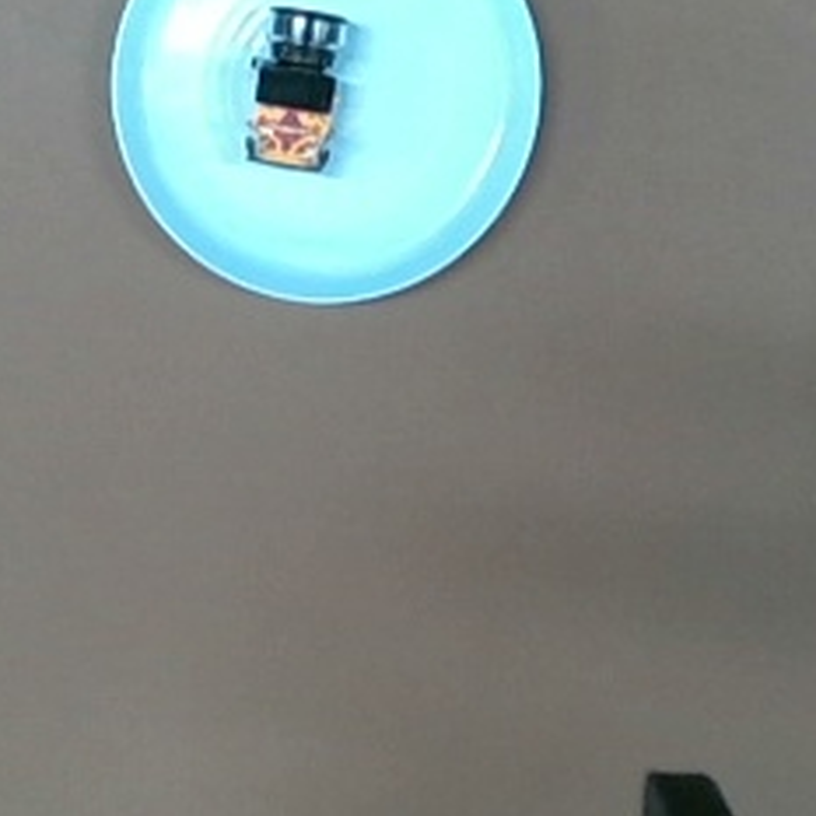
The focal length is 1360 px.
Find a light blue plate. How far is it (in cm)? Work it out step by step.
Pixel: (436, 127)
Endpoints: (113, 85), (541, 85)
Span in the image = 541 - 113 = 428 px
Physical span ≈ 18.5 cm
Distance from the camera = focal length * physical span / span in the image = 1360 * 18.5 / 428 = 58.8 cm
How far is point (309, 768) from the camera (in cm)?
64.8
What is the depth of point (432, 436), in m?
0.623
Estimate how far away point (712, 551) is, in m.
0.624
